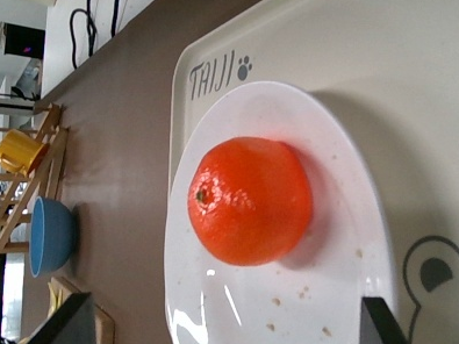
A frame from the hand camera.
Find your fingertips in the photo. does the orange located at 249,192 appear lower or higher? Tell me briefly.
The orange located at 249,192 is higher in the photo.
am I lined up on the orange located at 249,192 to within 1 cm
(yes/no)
No.
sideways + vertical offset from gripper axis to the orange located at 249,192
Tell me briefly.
You'd move 0.5 cm to the right and 2.5 cm up.
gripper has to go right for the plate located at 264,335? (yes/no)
Yes.
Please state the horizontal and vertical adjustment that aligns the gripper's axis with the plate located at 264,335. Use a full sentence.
It's 1.4 cm to the right and 8.3 cm down in the gripper's frame.
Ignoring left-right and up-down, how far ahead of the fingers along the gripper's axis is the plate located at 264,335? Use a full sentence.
The fingertips would draw even with the plate located at 264,335 after a forward move of 12.4 cm.
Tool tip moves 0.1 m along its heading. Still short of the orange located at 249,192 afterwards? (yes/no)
No.
